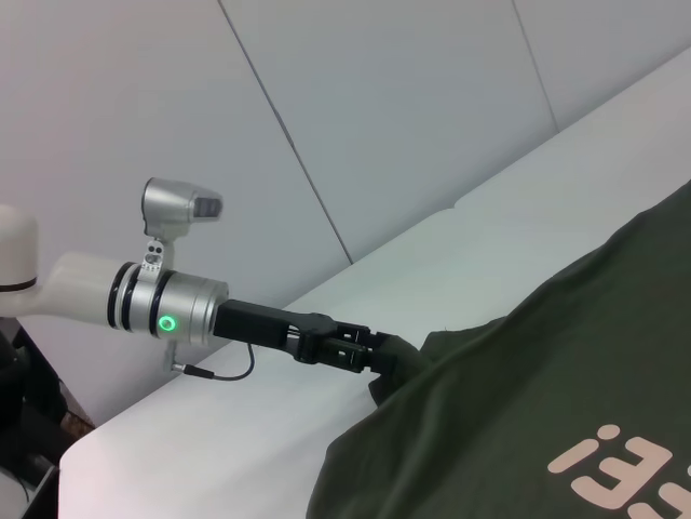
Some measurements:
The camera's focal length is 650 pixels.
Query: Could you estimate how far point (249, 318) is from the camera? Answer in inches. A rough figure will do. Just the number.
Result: 21
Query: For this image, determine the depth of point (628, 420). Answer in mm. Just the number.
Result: 419
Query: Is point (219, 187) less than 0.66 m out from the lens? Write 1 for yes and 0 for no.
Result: 0
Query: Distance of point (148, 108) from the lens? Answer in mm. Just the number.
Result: 798
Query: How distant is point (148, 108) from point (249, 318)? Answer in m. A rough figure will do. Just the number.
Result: 0.39
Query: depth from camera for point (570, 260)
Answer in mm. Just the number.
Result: 641
